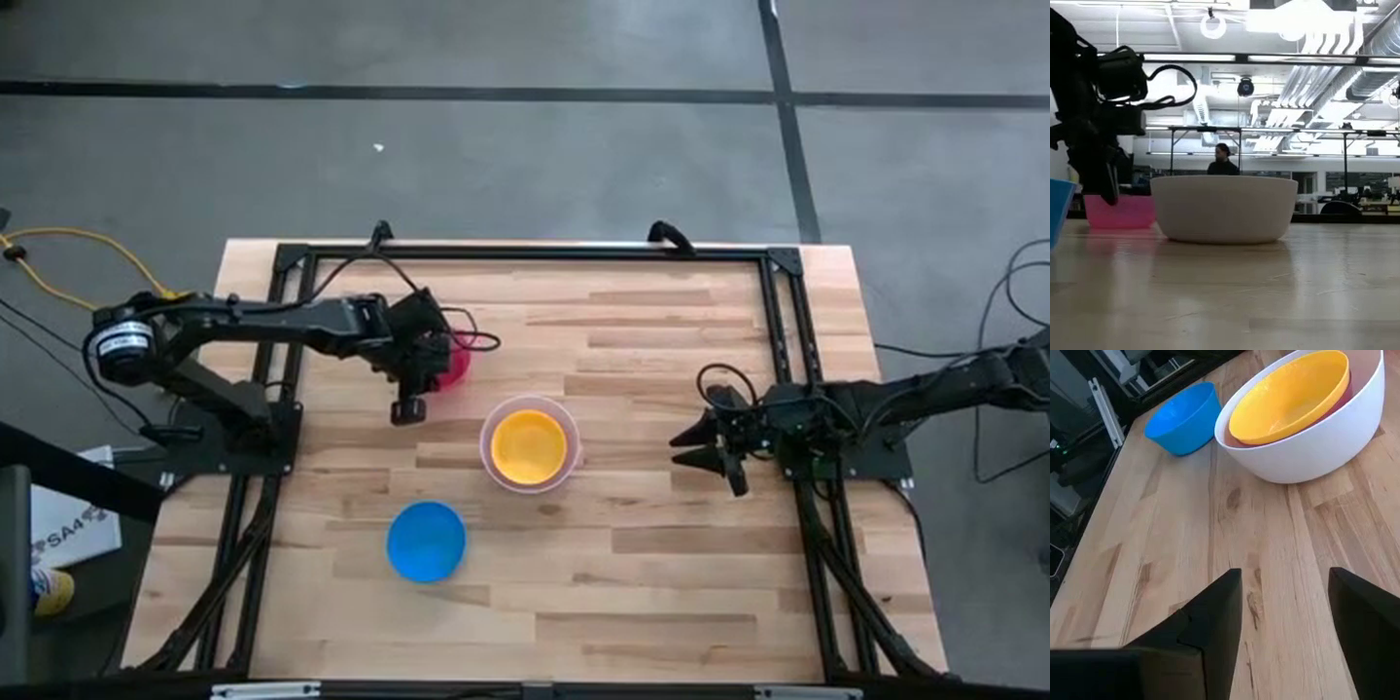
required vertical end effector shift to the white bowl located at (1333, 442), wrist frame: 1.2 inches up
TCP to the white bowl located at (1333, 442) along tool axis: 6.0 inches
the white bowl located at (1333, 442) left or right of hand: right
